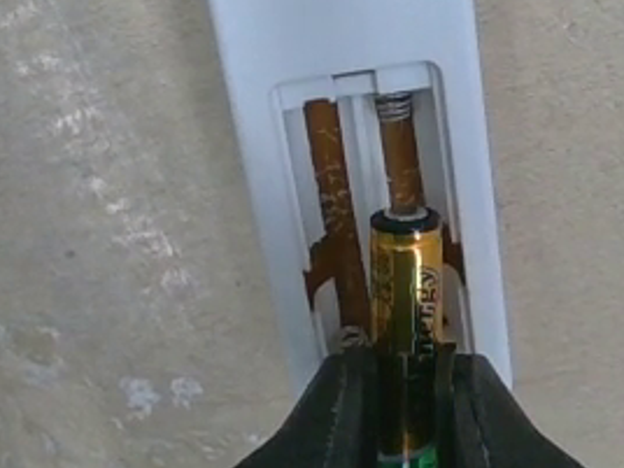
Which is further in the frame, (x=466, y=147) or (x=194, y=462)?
(x=194, y=462)

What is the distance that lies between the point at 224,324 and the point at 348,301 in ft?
0.109

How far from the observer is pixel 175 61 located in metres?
0.157

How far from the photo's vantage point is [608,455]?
197 millimetres

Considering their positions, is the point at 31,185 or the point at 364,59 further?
the point at 31,185

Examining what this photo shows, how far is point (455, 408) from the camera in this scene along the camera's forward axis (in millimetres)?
106

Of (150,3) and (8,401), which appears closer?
(150,3)

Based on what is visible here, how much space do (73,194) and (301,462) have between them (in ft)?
0.291

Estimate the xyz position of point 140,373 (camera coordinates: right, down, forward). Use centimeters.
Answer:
(-2.9, 2.4, 18.3)

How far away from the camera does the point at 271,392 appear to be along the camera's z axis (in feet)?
0.611

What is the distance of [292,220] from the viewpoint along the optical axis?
0.482 feet

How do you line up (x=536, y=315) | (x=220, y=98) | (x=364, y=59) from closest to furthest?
1. (x=364, y=59)
2. (x=220, y=98)
3. (x=536, y=315)

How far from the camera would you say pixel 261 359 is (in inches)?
7.20

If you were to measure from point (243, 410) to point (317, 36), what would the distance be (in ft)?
0.263

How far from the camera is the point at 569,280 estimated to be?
178 millimetres

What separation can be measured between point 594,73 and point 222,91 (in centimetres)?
6.0

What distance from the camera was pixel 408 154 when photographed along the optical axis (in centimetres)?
14.4

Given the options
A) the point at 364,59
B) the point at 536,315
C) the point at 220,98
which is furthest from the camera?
the point at 536,315

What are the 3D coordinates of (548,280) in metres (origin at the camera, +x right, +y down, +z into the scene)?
(0.042, 0.008, 0.177)

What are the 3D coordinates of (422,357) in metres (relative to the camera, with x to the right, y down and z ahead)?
(0.016, 0.017, 0.140)

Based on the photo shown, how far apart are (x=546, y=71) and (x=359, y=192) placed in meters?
0.039

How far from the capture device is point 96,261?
17.3 centimetres
